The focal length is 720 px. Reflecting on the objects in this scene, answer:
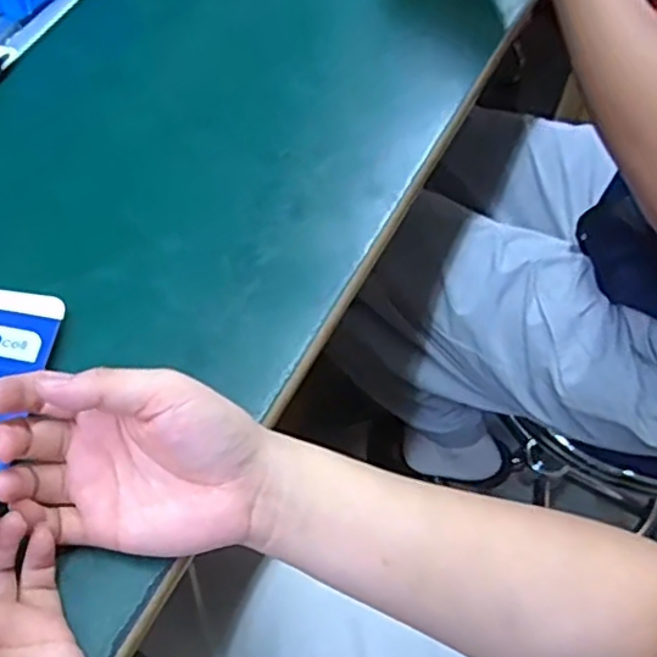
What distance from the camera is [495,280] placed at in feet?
2.38

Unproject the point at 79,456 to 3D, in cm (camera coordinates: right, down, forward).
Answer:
(-11.6, 6.0, 31.7)

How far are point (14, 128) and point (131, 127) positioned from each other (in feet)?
0.27

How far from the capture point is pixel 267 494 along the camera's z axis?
0.33 m

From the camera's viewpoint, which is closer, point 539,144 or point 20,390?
point 20,390

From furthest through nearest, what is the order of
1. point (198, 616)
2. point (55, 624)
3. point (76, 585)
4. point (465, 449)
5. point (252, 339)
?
point (465, 449) > point (198, 616) > point (252, 339) > point (76, 585) > point (55, 624)

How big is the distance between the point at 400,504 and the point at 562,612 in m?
0.09

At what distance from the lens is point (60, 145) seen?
18.84 inches

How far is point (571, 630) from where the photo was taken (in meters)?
0.34

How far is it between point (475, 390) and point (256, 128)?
394mm

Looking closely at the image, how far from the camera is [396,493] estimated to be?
0.35 metres

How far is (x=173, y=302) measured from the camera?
1.353 ft

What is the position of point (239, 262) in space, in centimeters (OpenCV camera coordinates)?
(-5.5, -3.8, 44.0)

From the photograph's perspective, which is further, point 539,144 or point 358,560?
point 539,144

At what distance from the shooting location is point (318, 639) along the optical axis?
46.5cm

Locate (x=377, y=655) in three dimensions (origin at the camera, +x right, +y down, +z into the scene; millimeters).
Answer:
(32, 214, 458)

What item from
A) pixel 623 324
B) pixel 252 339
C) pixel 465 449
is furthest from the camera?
pixel 465 449

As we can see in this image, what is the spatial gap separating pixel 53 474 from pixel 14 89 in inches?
12.35

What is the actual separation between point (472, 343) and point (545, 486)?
393mm

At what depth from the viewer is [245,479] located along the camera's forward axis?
12.59 inches

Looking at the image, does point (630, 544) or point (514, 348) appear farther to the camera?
point (514, 348)

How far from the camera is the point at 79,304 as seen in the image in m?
0.40

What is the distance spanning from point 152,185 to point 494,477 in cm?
69.6
